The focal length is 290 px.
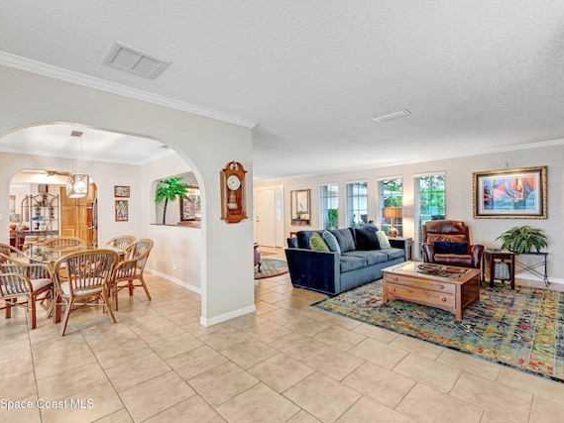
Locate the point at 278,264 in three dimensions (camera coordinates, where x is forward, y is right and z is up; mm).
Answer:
(6996, -100, -1249)

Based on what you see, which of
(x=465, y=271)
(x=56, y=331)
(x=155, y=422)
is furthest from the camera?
(x=465, y=271)

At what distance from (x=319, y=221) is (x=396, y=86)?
20.5 feet

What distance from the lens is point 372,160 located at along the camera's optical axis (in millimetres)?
6791

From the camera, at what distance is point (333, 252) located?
179 inches

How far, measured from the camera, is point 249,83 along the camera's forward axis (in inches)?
104

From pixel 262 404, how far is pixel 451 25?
2.73 meters

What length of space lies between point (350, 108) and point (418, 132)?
1.62 metres

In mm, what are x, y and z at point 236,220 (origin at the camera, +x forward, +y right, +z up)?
(3580, -559, -109)

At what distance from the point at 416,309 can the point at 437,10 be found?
321 cm

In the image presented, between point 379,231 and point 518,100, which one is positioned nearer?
point 518,100

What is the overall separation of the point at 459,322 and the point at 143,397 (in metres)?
3.19

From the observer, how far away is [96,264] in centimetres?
317

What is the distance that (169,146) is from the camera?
10.2ft

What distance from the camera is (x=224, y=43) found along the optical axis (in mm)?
2001

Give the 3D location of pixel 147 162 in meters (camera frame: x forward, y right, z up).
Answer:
(6.00, -2.78, 1.00)

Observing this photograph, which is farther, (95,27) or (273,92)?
(273,92)

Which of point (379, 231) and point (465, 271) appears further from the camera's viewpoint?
point (379, 231)

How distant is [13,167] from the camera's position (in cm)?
502

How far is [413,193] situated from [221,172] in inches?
197

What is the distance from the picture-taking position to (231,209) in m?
3.54

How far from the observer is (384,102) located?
318 centimetres

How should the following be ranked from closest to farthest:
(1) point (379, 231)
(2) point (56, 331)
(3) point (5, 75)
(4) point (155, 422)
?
1. (4) point (155, 422)
2. (3) point (5, 75)
3. (2) point (56, 331)
4. (1) point (379, 231)
